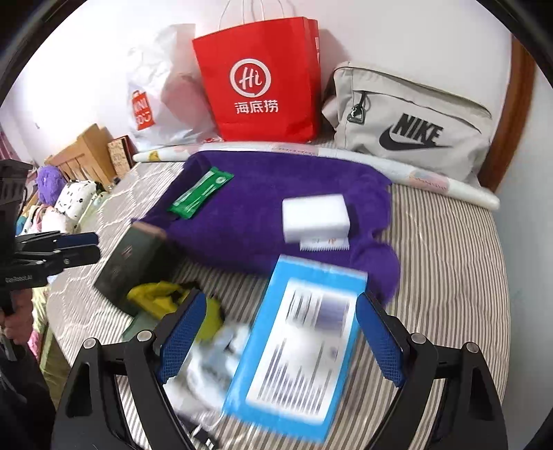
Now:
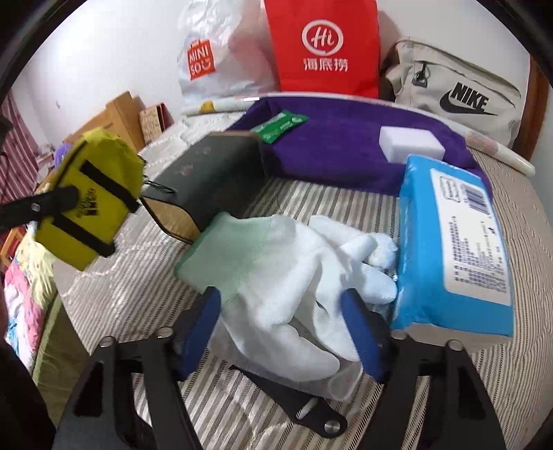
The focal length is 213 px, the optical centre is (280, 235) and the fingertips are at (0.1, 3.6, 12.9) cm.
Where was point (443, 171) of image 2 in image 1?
[308, 279]
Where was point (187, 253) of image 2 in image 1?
[129, 327]
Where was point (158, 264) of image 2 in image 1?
[116, 327]
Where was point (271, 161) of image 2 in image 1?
[180, 249]
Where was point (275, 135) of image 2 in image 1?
[196, 205]
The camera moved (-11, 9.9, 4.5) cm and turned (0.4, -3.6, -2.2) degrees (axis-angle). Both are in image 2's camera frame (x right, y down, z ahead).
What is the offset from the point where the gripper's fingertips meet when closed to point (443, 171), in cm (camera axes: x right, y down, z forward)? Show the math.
Same point in image 1: (308, 279)
Lens distortion: too large to triangulate
Depth ≈ 14.1 cm
Right of the camera ≈ 14.3 cm
Down from the camera ≈ -5.7 cm
Offset = (right, down, depth) - fingertips = (14.3, -5.7, 14.1) - (0.1, 3.6, 12.9) = (14.2, -9.3, 1.2) cm
Would the fingertips close on that exact spot? no
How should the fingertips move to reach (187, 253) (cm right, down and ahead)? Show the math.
Same point in image 1: (129, 327)
Lens distortion: too large to triangulate
Depth ≈ 15.8 cm
Right of the camera ≈ -7.4 cm
Down from the camera ≈ 1.4 cm
Offset = (right, down, depth) - fingertips = (-7.4, 1.4, 15.8) - (0.1, 3.6, 12.9) = (-7.5, -2.2, 2.9) cm
Would the fingertips close on that exact spot? no
